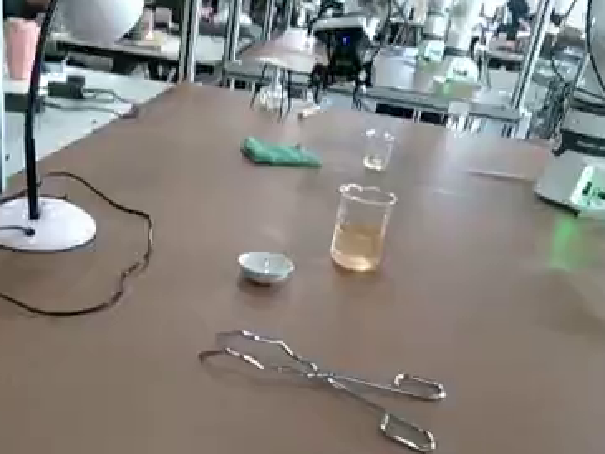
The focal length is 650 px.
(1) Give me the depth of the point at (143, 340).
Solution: About 0.612 meters.
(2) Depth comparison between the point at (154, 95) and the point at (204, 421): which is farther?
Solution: The point at (154, 95).
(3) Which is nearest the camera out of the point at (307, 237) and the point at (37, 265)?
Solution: The point at (37, 265).
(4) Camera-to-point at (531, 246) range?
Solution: About 1.071 meters.
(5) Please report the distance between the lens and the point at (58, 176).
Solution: About 1.018 meters.
